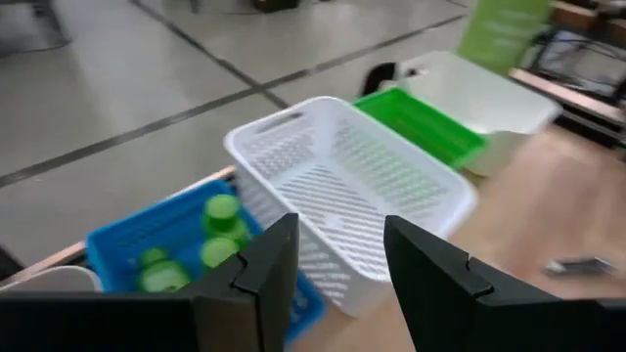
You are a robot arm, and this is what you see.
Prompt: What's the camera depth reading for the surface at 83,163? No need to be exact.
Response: 60 in.

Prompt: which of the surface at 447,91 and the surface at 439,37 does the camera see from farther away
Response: The surface at 439,37.

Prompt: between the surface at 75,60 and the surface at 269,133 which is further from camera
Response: The surface at 75,60.

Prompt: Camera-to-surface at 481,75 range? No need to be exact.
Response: 20 in.

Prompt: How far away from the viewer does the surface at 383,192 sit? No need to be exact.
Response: 14 in.

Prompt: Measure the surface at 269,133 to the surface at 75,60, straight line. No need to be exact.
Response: 103 in.

